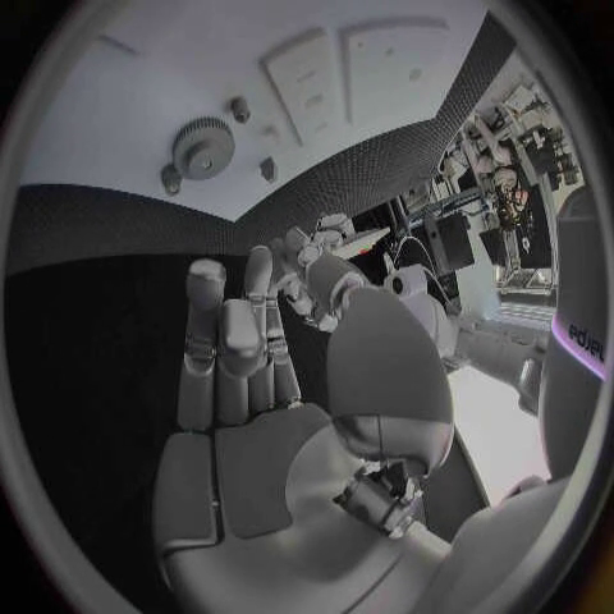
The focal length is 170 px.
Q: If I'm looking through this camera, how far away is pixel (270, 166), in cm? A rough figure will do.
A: 19cm.
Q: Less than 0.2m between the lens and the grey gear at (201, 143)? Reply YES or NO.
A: YES.
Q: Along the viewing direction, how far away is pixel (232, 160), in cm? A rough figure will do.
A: 16cm.
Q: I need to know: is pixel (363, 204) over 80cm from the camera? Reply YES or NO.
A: NO.
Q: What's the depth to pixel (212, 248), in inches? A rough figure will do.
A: 14in.
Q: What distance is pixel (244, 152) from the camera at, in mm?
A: 160mm.
